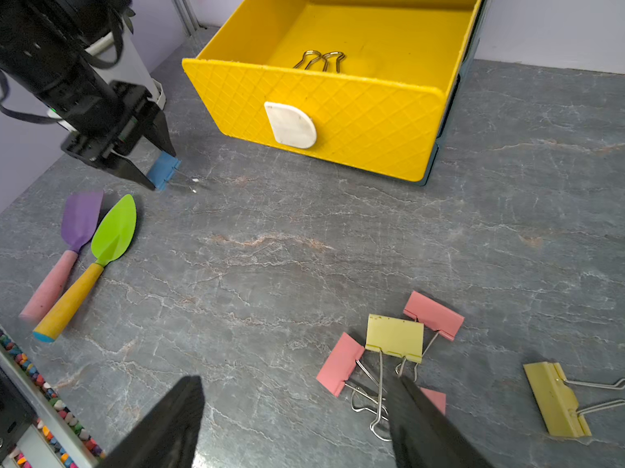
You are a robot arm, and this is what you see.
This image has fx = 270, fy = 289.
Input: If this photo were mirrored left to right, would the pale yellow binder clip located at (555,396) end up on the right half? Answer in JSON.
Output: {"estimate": "no"}
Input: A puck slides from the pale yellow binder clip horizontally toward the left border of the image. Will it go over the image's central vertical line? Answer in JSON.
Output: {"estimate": "yes"}
